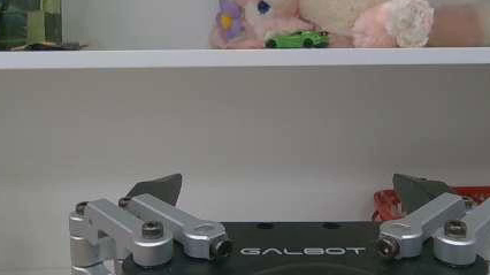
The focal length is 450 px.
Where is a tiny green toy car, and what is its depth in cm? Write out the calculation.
Location: (305, 38)
Edges: (268, 39), (328, 39)
Apparent size = 328 - 268 = 60 px
True size: about 7.6 cm
Depth = focal length * true size / apparent size = 450 * 7.6 / 60 = 57.0 cm
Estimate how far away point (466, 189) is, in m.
0.750
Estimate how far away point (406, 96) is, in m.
0.745
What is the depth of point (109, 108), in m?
0.714
